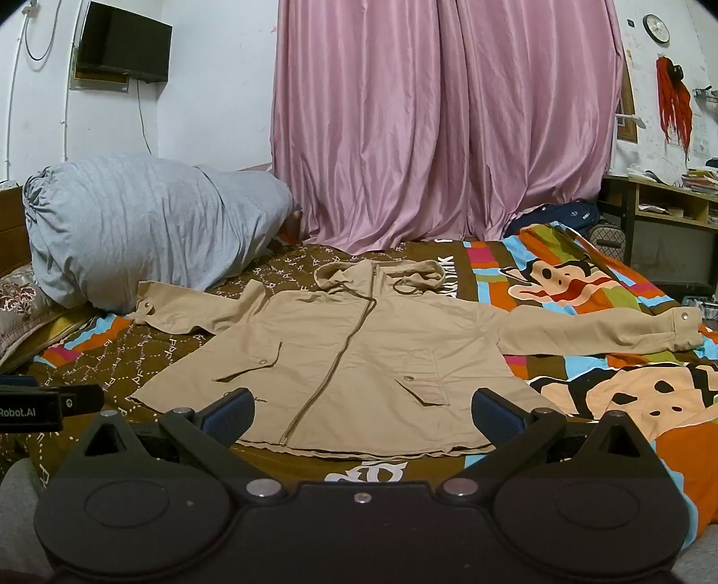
- Tell me if the point at <603, 223> is farther away than the point at <492, 362>. Return a boolean.
- True
- How far back from the lens is the point at <114, 133>? Use a full sentence.
- The depth of the point at <114, 133> is 122.6 cm.
- What's the camera's distance to the point at <206, 255>? Use a full sentence.
- The distance between the lens and the point at <206, 255> is 93.9 cm.
- Looking at this photo, what's the depth of the point at <254, 183>? Use a full sentence.
- Relative to the camera, the point at <254, 183> sits at a depth of 119.4 cm.
- What's the depth of the point at <558, 106> in this frame? Use a full sentence.
- The distance from the camera to the point at <558, 106> is 116.1 cm.
- Roughly how far is the point at <558, 106> from the point at <206, 255> in the actual scene? Use a full sentence.
- Measured in 3D, the distance from the point at <558, 106> to the point at <206, 255> is 161.9 cm.
- How far from the camera would you say the point at <481, 511> is? Use a full sentence.
- The scene depth at the point at <481, 511> is 4.8 cm.
- How far apart are the point at <481, 511> and the point at <603, 223> in real space, point to point? Use a full sentence.
- The point at <481, 511> and the point at <603, 223> sit about 149.9 cm from each other.
